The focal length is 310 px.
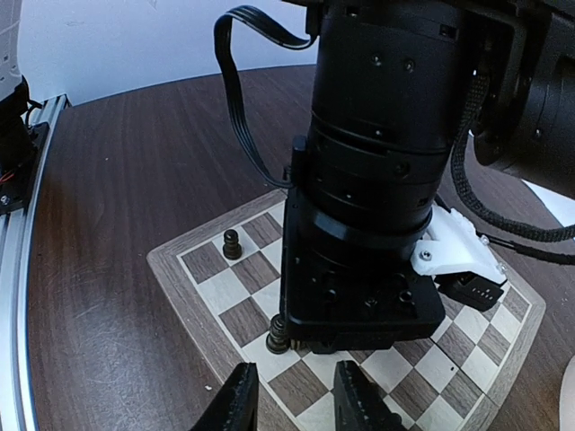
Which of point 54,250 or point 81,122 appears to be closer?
point 54,250

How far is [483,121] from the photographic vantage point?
0.289ft

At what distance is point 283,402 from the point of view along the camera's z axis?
6.85 inches

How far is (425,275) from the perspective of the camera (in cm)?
12.6

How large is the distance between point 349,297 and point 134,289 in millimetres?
205

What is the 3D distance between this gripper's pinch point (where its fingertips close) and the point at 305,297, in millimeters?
31

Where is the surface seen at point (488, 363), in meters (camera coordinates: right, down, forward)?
(0.164, 0.125, 0.196)

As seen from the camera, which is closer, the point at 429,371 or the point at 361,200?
the point at 361,200

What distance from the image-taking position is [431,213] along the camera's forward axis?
123 millimetres

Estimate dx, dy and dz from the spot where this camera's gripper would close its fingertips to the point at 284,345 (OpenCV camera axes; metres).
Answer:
(-0.007, 0.036, 0.103)

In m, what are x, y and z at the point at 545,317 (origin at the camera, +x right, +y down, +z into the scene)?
(0.295, 0.122, 0.254)

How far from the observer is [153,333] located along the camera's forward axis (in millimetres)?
215

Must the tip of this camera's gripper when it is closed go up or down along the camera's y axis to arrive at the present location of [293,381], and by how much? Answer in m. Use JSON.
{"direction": "down", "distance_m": 0.059}

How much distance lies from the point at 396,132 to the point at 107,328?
0.834ft

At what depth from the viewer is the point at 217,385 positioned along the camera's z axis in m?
0.20

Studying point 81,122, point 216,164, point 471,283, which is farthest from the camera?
point 81,122

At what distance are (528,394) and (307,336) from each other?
27.3 cm

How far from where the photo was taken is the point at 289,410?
170 mm

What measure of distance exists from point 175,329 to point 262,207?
135 millimetres

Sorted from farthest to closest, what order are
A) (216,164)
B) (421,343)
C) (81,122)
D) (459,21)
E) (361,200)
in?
(81,122)
(216,164)
(421,343)
(361,200)
(459,21)

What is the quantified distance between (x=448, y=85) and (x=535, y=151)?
3.5 cm

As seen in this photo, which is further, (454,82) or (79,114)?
(79,114)

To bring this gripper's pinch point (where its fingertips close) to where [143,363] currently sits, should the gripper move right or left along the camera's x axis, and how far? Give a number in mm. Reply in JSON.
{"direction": "left", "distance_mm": 117}

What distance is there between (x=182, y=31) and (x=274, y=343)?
22.17 inches

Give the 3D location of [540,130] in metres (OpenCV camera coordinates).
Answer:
(0.074, -0.024, 0.068)

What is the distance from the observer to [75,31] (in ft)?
1.28

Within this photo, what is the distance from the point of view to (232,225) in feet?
0.87
